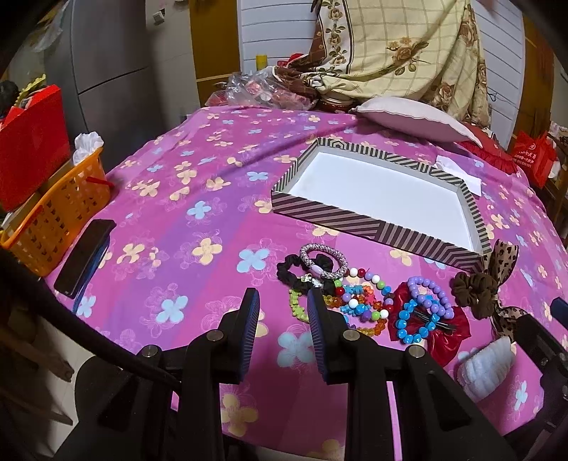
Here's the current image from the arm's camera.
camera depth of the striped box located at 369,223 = 25.3 centimeters
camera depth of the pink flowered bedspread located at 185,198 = 34.2 centimeters
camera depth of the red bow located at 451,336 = 16.0 centimeters
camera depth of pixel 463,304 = 19.1 centimeters
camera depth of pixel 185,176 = 37.7 centimeters
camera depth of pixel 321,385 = 15.8 centimeters
